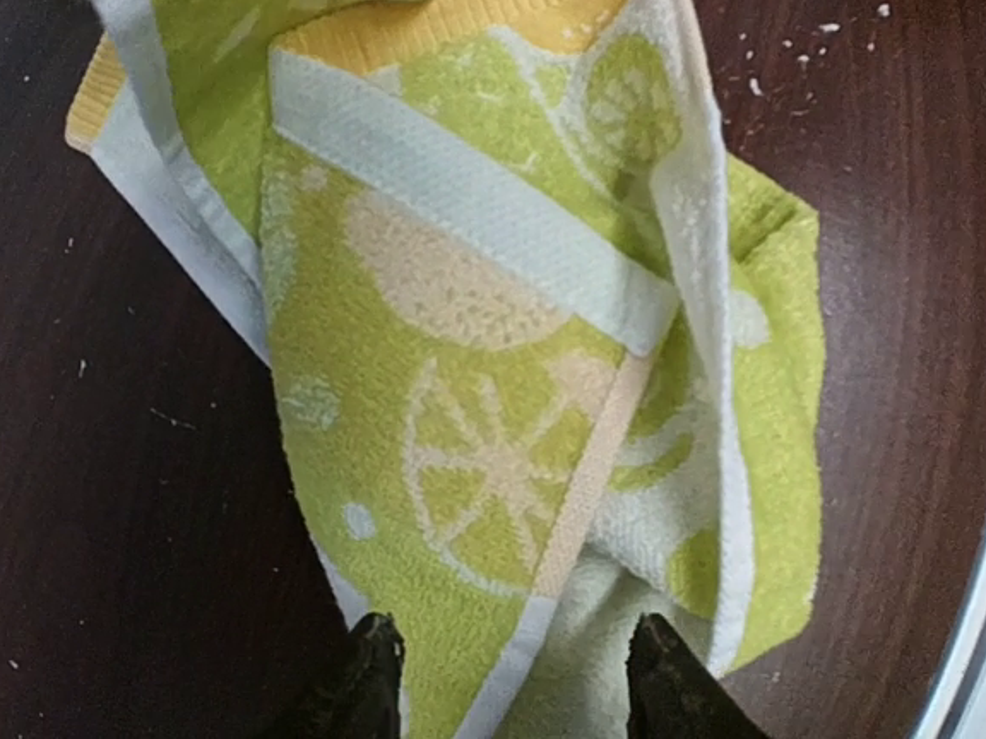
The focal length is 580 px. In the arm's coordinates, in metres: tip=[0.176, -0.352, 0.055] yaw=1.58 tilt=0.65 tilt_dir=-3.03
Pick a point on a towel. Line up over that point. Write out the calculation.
Towel: at (531, 310)
Where the gripper would land: (516, 628)
Gap right in the image ≈ 0.003 m
Gap up in the image ≈ 0.065 m
Image right, in the arm's axes = (cos(yaw), sin(yaw)) = (cos(1.58), sin(1.58)) = (-0.009, 1.000)
Image up, in the arm's axes = (-sin(yaw), cos(yaw)) = (-1.000, -0.009)
Move = gap right * image right + gap up * image up = 0.003 * (-0.009, 1.000) + 0.065 * (-1.000, -0.009) = (-0.065, 0.002) m
Goal = tip + move = (0.176, -0.352) + (-0.065, 0.002) = (0.111, -0.350) m
Length of the move = sqrt((-0.065)^2 + 0.002^2) = 0.065 m
Lined up to begin with (within 0.02 m)? 0.065 >= 0.02, so no
